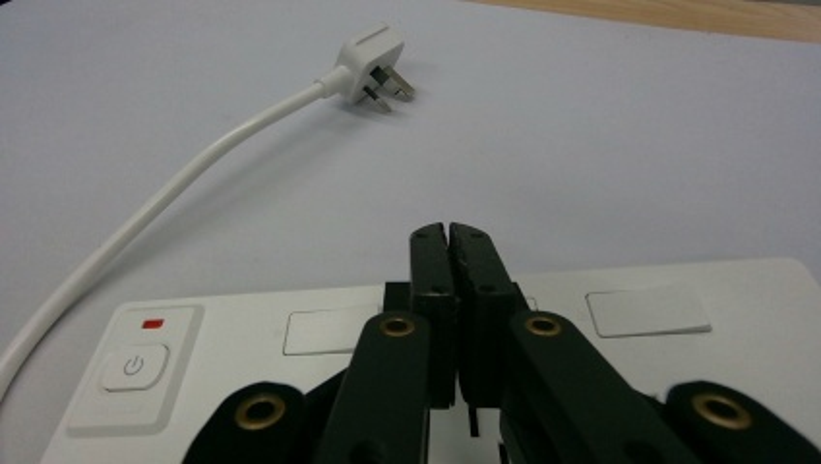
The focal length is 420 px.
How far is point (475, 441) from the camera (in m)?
0.090
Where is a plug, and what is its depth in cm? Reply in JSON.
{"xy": [363, 72], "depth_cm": 20.9}
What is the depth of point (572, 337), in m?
0.069
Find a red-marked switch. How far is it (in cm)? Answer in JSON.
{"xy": [152, 323], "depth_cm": 12.9}
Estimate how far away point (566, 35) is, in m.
0.258
